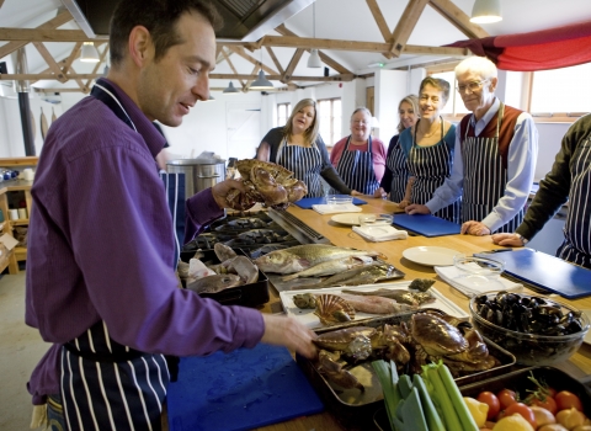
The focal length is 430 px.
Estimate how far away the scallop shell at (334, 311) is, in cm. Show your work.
Edge pixels: (314, 310), (354, 310)
Actual size ≈ 13.3 cm
Apparent size = 354 - 314 = 40 px
Depth = focal length * actual size / apparent size = 430 * 13.3 / 40 = 143.0 cm
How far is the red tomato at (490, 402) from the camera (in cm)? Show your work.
Edge pixels: (481, 391), (496, 418)
Actual size ≈ 6.6 cm
Apparent size = sqrt((496 - 481)^2 + (418 - 391)^2) = 31 px
Depth = focal length * actual size / apparent size = 430 * 6.6 / 31 = 91.5 cm
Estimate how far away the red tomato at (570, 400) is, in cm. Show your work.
Edge pixels: (555, 400), (580, 400)
Actual size ≈ 5.5 cm
Apparent size = 580 - 555 = 25 px
Depth = focal length * actual size / apparent size = 430 * 5.5 / 25 = 94.6 cm
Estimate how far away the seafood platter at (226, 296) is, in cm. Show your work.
Edge pixels: (181, 260), (269, 299)
Actual size ≈ 36.2 cm
Apparent size = sqrt((269 - 181)^2 + (299 - 260)^2) = 96 px
Depth = focal length * actual size / apparent size = 430 * 36.2 / 96 = 162.1 cm
